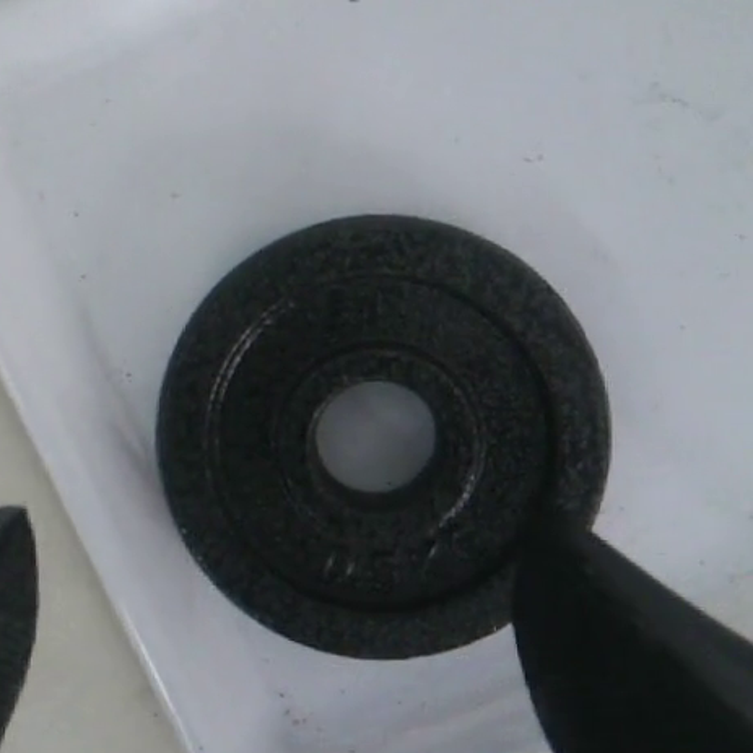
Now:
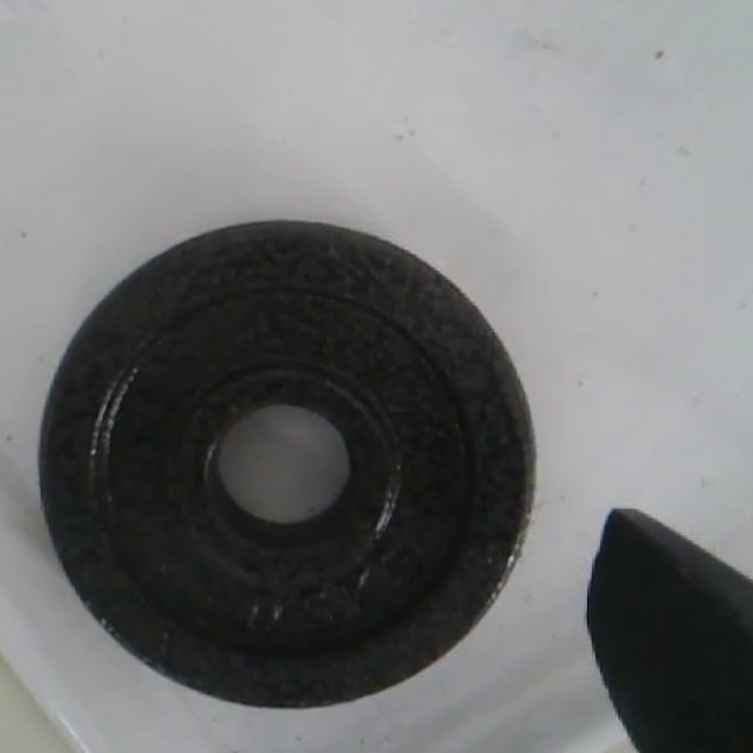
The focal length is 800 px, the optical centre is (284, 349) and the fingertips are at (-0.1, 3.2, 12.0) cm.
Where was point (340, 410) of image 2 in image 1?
[441, 394]
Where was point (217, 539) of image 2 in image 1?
[308, 492]
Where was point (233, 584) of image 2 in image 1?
[314, 536]
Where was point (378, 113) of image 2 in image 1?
[511, 134]
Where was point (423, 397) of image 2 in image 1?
[515, 395]
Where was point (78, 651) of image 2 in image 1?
[161, 575]
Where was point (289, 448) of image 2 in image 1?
[381, 424]
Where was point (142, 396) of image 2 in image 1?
[261, 354]
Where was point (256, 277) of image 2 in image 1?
[384, 263]
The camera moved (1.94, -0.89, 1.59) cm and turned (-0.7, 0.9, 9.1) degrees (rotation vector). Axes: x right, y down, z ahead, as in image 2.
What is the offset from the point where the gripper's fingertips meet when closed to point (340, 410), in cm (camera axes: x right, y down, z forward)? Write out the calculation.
Same point in image 1: (441, 394)
Lens distortion: small
Without the rotation = (441, 394) rotated by (0.7, -0.9, -9.1) degrees = (432, 360)
Parallax in x = 432 - 340 = 92 px
Pixels from centre = 432 - 284 = 148 px
Depth = (focal length × move right - pixels from centre × move ahead) / parallax = (800 × 1.94 - 148 × 1.59) / 92 = (1552 - 235.32) / 92 = 1316.68 / 92 = 14.3 cm
Right of the camera = (x - centre x) × depth / focal length = (340 - 284) × 14.3 / 800 = 1.0 cm
Down from the camera = (y - centre y) × depth / focal length = (410 - 349) × 14.3 / 800 = 1.1 cm
Offset = (right, down, depth) - fingertips = (1.0, 1.1, 14.3) - (-0.1, 3.2, 12.0) = (1.1, -2.1, 2.3) cm
Between the fingers? no
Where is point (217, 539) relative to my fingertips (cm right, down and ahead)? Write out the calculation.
Same point in image 1: (308, 492)
Lens distortion: small
Without the rotation = (308, 492) rotated by (0.7, -0.9, -9.1) degrees = (317, 477)
Parallax in x = 317 - 217 = 100 px
Pixels from centre = 317 - 284 = 33 px
Depth = (focal length × move right - pixels from centre × move ahead) / parallax = (800 × 1.94 - 33 × 1.59) / 100 = (1552 - 52.47) / 100 = 1499.53 / 100 = 15.0 cm
Right of the camera = (x - centre x) × depth / focal length = (217 - 284) × 15.0 / 800 = -1.3 cm
Down from the camera = (y - centre y) × depth / focal length = (539 - 349) × 15.0 / 800 = 3.6 cm
Offset = (right, down, depth) - fingertips = (-1.3, 3.6, 15.0) - (-0.1, 3.2, 12.0) = (-1.2, 0.4, 3.0) cm
Between the fingers? no
